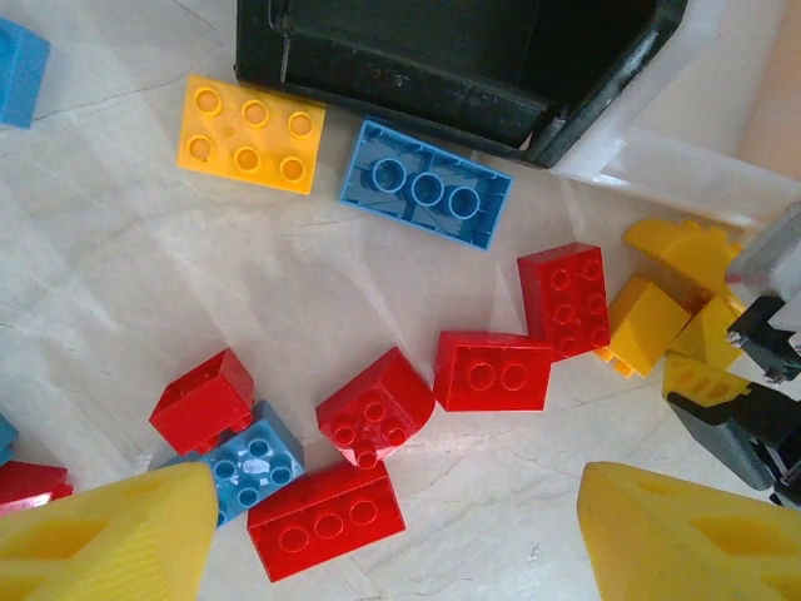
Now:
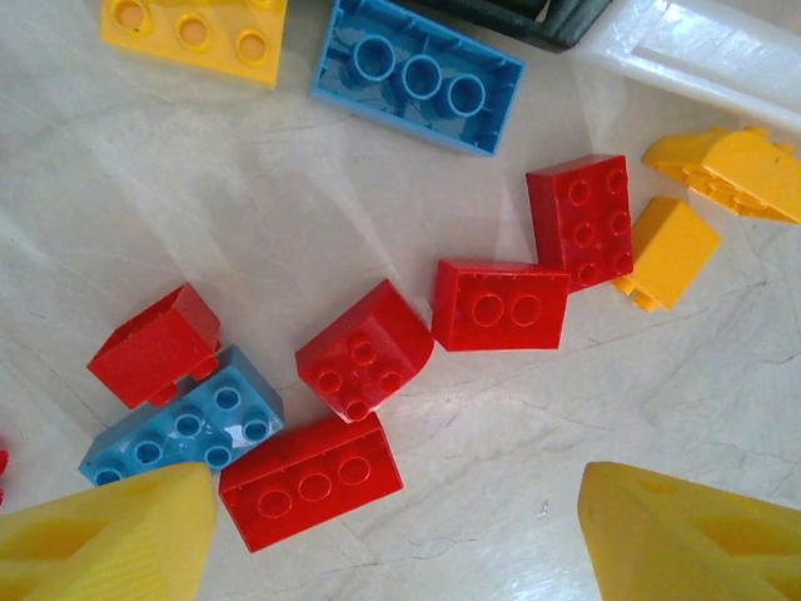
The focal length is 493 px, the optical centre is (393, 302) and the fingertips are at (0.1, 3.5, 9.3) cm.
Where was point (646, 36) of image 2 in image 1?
[611, 162]
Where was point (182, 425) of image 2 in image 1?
[219, 469]
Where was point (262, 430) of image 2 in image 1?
[286, 475]
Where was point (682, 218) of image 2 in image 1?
[653, 298]
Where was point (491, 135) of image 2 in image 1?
[484, 234]
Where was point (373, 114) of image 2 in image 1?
[387, 217]
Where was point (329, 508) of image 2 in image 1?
[341, 545]
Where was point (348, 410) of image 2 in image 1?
[359, 459]
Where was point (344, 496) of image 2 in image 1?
[354, 534]
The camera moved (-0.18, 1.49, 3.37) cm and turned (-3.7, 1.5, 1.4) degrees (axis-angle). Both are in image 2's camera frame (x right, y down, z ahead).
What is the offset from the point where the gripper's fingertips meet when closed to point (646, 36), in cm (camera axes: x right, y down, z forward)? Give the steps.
In image 1: (611, 162)
Lens distortion: small
With the camera's turn undone = (611, 162) rotated by (3.7, -1.5, -1.4) degrees = (596, 123)
Shift in y = 123 - 36 = 87 px
Pixels from centre = 123 - 302 = -179 px
Depth = (focal length * move down - pixels from centre * move ahead) / shift = (493 * 1.49 - (-179) * 3.37) / 87 = (734.57 - (-603.23)) / 87 = 1337.8 / 87 = 15.4 cm
Right of the camera = (x - centre x) * depth / focal length = (646 - 393) * 15.4 / 493 = 7.9 cm
Down from the camera = (y - centre y) * depth / focal length = (36 - 302) * 15.4 / 493 = -8.3 cm
From the fingertips = (right, down, depth) - fingertips = (7.9, -8.3, 15.4) - (0.1, 3.5, 9.3) = (7.8, -11.8, 6.1) cm
If I closed now, would that point be between the fingertips? no
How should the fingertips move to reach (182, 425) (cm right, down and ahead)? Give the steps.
In image 1: (219, 469)
Lens distortion: small
With the camera's turn undone = (219, 469) rotated by (3.7, -1.5, -1.4) degrees = (212, 440)
Shift in x = 212 - 182 = 30 px
Pixels from centre = 212 - 393 = -181 px
Depth = (focal length * move right - pixels from centre * move ahead) / shift = (493 * (-0.18) - (-181) * 3.37) / 30 = (-88.74 - (-609.97)) / 30 = 521.23 / 30 = 17.4 cm
Right of the camera = (x - centre x) * depth / focal length = (182 - 393) * 17.4 / 493 = -7.4 cm
Down from the camera = (y - centre y) * depth / focal length = (425 - 302) * 17.4 / 493 = 4.3 cm
From the fingertips = (right, down, depth) - fingertips = (-7.4, 4.3, 17.4) - (0.1, 3.5, 9.3) = (-7.5, 0.8, 8.1) cm
If I closed now, would that point be between the fingertips? no
